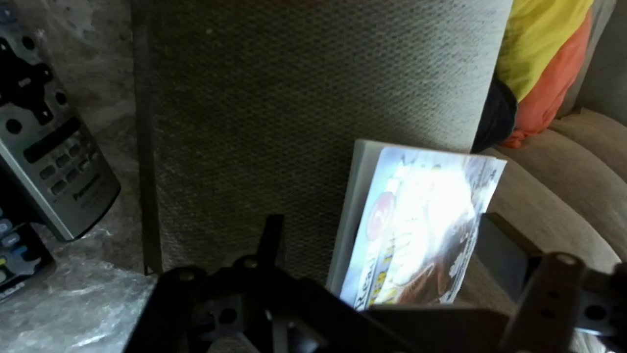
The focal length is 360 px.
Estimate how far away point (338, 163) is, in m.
0.173
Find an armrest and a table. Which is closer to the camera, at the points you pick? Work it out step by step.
Armrest: at (295, 98), depth ≈ 16.0 cm
Table: at (103, 288), depth ≈ 23.1 cm
Depths: 16.0 < 23.1
Closer to the camera: armrest
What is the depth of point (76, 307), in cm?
22.1
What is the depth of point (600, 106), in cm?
150.5
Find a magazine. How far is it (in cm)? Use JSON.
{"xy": [417, 225], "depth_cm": 20.8}
